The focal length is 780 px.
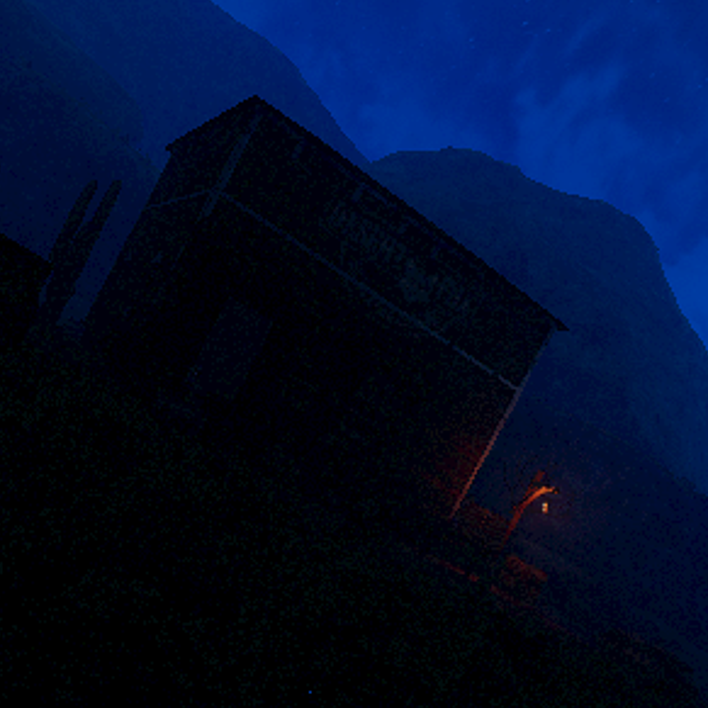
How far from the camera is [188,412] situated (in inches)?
563

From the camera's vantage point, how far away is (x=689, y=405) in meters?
58.8

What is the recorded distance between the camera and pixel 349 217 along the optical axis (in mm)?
19276

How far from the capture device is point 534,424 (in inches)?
1562

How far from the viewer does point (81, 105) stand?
49604 mm

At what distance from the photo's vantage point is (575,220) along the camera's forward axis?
67.4 meters

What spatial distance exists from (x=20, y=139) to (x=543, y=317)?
3394 cm

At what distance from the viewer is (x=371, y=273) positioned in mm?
19708

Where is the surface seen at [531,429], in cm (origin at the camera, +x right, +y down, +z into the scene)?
(856, 391, 3931)

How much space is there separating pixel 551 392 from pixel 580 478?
40.1 feet

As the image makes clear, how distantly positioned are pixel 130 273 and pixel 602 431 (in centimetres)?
2698

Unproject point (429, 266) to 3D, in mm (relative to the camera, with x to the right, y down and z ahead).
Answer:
(1793, -2100, 20416)

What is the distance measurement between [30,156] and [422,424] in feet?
107

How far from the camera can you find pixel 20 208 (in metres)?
41.5

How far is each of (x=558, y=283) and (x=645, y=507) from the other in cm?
2309

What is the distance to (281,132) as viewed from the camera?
1829cm

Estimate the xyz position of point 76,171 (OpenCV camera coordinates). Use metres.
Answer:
(-16.13, -10.32, 44.97)
